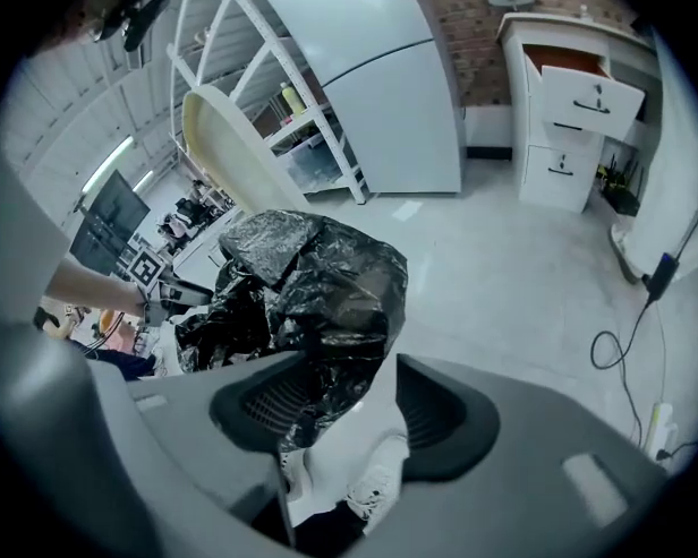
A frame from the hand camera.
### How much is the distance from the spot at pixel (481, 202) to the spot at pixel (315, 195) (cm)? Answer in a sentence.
The real-world distance between the spot at pixel (481, 202) and the spot at pixel (315, 195) is approximately 132.0 centimeters.

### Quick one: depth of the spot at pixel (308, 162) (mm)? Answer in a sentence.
Seen from the camera, the spot at pixel (308, 162) lies at a depth of 863 millimeters.

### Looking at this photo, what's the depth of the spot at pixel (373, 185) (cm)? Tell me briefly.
The spot at pixel (373, 185) sits 91.3 centimeters from the camera.

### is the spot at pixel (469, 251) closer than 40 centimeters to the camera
no

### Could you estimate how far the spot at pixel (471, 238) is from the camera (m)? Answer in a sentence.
The estimated depth of the spot at pixel (471, 238) from the camera is 0.581 meters.

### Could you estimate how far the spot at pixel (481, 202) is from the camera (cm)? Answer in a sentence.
Relative to the camera, the spot at pixel (481, 202) sits at a depth of 64.2 centimeters.

